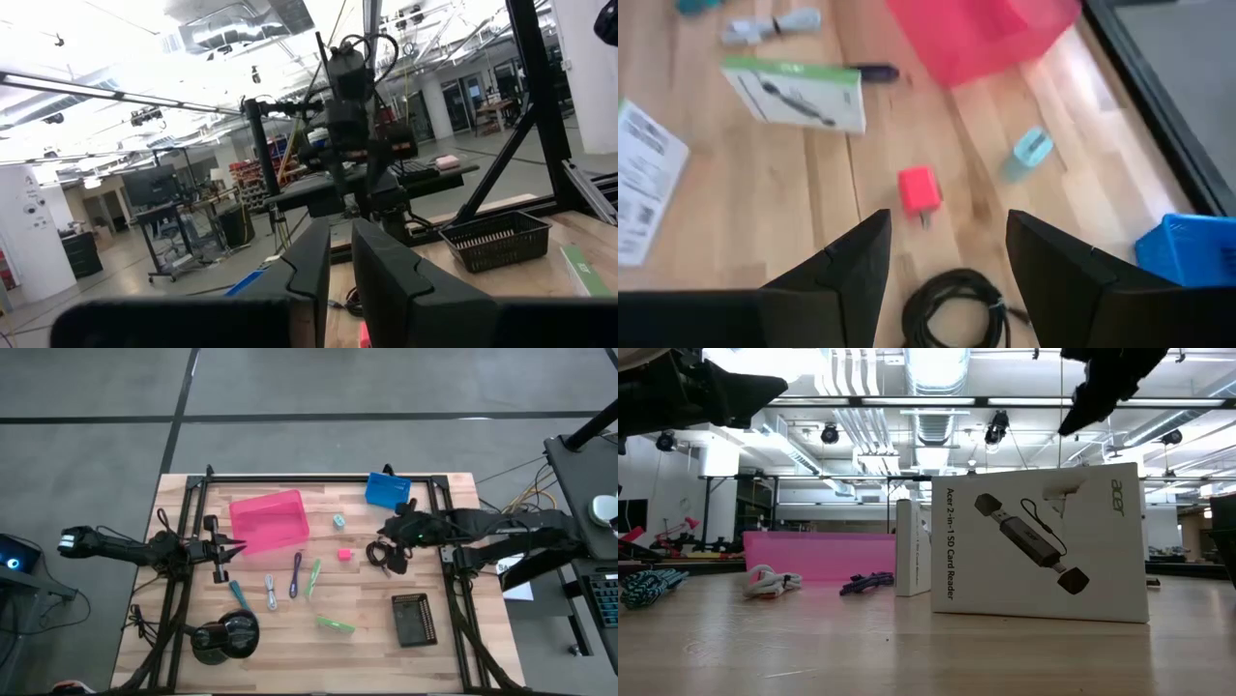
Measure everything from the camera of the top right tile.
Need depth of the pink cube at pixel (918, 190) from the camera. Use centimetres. Looks like 28.7 centimetres.
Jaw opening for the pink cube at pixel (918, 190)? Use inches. That'd be about 1.5 inches.
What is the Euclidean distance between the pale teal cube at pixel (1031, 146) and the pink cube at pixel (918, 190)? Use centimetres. Somewhere around 11.8 centimetres.
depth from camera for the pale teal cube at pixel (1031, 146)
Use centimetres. The camera is 30.7 centimetres from the pale teal cube at pixel (1031, 146).
